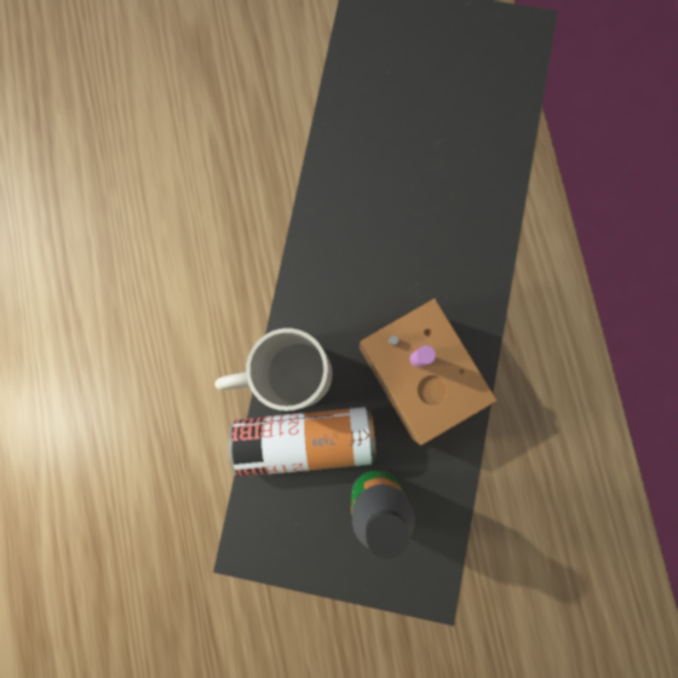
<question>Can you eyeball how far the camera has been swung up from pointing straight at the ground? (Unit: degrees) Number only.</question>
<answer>7</answer>
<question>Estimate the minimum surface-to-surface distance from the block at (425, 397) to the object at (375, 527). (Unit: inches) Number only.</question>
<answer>1.6</answer>
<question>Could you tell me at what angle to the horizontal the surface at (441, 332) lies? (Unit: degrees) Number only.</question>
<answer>0</answer>
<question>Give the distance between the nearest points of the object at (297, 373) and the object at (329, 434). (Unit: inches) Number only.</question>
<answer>0.2</answer>
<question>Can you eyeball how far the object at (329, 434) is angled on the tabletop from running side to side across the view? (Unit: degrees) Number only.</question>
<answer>6</answer>
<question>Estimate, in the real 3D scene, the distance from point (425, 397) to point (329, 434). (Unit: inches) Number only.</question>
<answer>3.6</answer>
